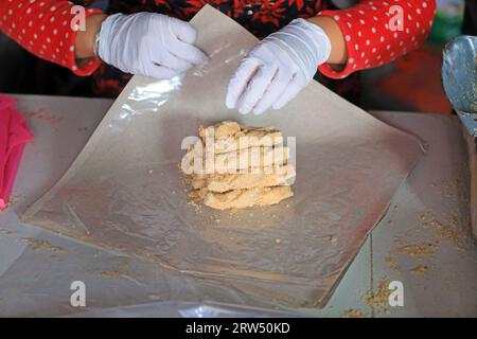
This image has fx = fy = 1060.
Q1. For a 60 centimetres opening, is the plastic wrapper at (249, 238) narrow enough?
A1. Yes

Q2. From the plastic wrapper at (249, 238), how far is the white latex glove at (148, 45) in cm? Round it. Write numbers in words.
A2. Thirty-two centimetres

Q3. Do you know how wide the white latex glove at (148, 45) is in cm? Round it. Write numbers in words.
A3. Nine centimetres

